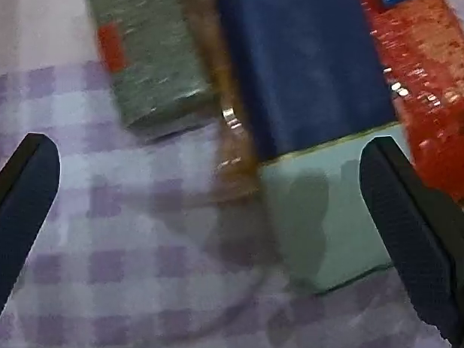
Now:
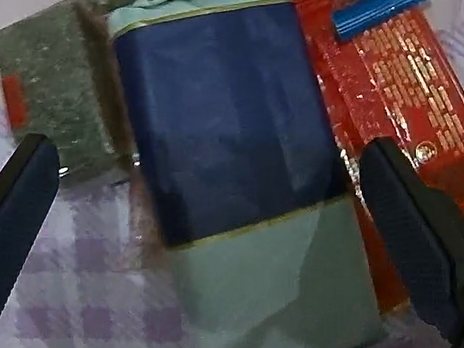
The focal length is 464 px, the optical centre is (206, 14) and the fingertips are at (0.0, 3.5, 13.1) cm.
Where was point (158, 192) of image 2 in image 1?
[259, 114]
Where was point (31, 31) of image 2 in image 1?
out of view
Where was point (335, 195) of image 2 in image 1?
[391, 121]
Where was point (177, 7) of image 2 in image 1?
out of view
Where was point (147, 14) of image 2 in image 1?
out of view
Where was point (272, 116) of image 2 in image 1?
[342, 60]
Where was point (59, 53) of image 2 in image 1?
[155, 8]
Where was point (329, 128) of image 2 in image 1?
[382, 71]
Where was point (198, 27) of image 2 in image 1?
out of view
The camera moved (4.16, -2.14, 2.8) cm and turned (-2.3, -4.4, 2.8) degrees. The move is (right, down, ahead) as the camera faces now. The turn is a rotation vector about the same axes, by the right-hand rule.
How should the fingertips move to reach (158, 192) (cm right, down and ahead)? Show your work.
Match in image 1: (259, 114)
Lens distortion: noticeable, but triangulation still works here
With the camera's turn undone = (259, 114) rotated by (2.3, 4.4, -2.8) degrees = (299, 92)
Shift in x = 299 − 158 = 141 px
Pixels from centre = 299 − 206 = 93 px
Depth = (focal length × move right − pixels from centre × move ahead) ÷ shift = (464 × 4.16 − 93 × 2.8) ÷ 141 = (1930.24 − 260.4) ÷ 141 = 1669.84 ÷ 141 = 11.8 cm
Right of the camera ≈ -1.3 cm
Down from the camera ≈ 4.8 cm
Offset = (right, down, depth) − fingertips = (-1.3, 4.8, 11.8) − (0.0, 3.5, 13.1) = (-1.3, 1.3, -1.3) cm
If I closed now, would that point be between the fingertips? yes
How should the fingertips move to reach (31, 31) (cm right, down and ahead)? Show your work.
Match in image 1: out of view, so can't triangulate
Estimated depth ≈ 15.0 cm
Right of the camera ≈ -6.0 cm
Down from the camera ≈ 0.6 cm
Offset = (right, down, depth) − fingertips = (-6.0, 0.6, 15.0) − (0.0, 3.5, 13.1) = (-6.0, -2.9, 1.9) cm
If I closed now, would that point be between the fingertips? no
